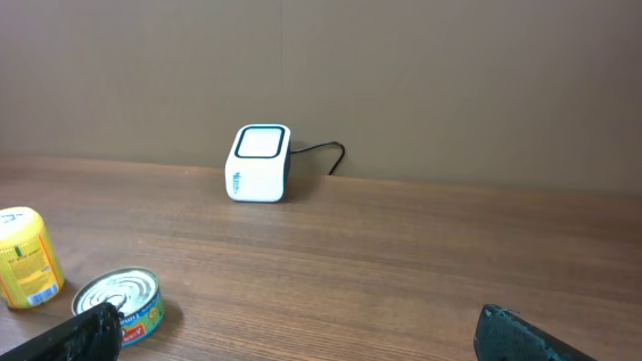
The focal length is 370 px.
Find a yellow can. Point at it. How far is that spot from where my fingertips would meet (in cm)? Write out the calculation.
Where the fingertips would meet: at (297, 321), depth ~ 9.5 cm
Yellow can: at (9, 234), depth ~ 33.6 cm
Ahead = object depth - fingertip depth = 33.6 - 9.5 = 24.1 cm
Right of the fingertips ~ -26.5 cm
Down from the fingertips ~ 1.0 cm
Straight-line distance = sqrt(ahead**2 + right**2 + down**2) = sqrt(24.1**2 + (-26.5)**2 + 1.0**2) = 35.8 cm
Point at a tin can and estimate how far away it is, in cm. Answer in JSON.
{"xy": [125, 288], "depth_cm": 34.0}
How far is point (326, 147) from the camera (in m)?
0.647
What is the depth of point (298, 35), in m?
0.579
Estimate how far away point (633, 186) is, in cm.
55.0
